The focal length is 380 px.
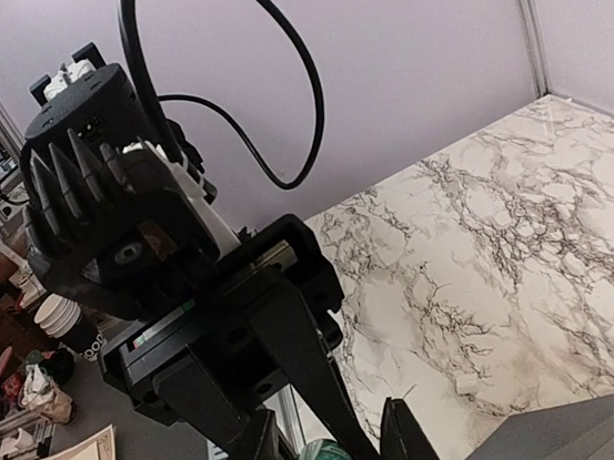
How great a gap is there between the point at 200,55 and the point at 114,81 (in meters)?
0.514

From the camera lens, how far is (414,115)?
2.394 feet

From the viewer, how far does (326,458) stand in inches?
3.20

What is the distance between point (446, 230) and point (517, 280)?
0.477ft

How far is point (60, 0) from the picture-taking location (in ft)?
1.555

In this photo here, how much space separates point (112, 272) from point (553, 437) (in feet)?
1.187

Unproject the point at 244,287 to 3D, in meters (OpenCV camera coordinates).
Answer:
(-0.022, 0.020, 0.133)

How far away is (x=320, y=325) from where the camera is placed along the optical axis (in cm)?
16.8

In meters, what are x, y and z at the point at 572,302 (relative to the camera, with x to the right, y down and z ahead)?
(0.293, 0.080, 0.348)

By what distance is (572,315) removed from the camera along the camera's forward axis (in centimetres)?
33.6

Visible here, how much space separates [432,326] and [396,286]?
0.287ft

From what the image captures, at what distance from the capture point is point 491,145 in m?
0.641

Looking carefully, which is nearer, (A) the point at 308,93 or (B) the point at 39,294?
(A) the point at 308,93

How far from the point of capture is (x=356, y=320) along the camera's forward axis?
47.7 centimetres

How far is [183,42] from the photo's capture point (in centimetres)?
57.0

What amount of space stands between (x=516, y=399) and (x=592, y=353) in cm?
9.3

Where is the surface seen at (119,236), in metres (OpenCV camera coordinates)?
(-0.037, 0.001, 0.070)

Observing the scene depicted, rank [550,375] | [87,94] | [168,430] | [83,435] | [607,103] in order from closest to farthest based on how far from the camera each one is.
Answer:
[87,94], [550,375], [168,430], [83,435], [607,103]

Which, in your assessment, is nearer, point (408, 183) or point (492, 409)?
point (492, 409)

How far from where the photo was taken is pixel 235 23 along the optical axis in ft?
1.887

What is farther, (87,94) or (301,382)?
(87,94)

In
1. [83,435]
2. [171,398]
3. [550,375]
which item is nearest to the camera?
[171,398]

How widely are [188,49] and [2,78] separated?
36.1 cm
